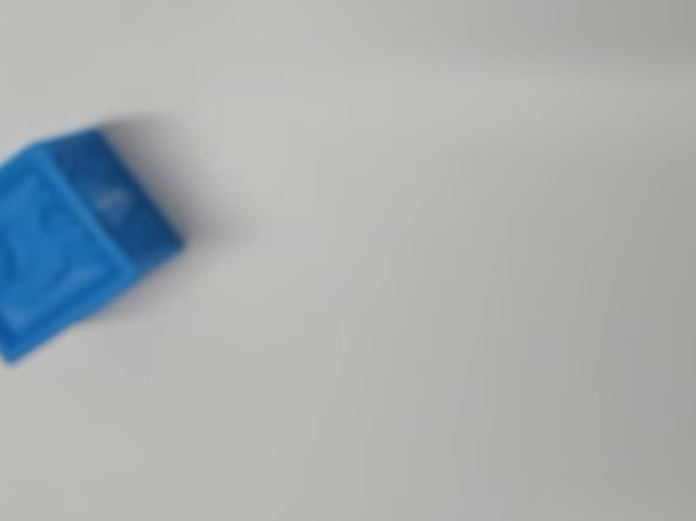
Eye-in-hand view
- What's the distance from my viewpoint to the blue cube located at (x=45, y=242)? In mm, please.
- approx. 427 mm
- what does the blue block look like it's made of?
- It looks like molded plastic.
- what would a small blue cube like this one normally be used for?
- It's normally a toy block for stacking or play.
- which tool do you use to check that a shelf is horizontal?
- A spirit level
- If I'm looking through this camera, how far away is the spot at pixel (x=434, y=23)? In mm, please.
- approx. 439 mm
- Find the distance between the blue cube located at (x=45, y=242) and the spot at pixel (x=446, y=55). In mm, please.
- approx. 148 mm
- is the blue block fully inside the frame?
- No, cut off at left
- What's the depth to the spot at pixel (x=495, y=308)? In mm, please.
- approx. 452 mm
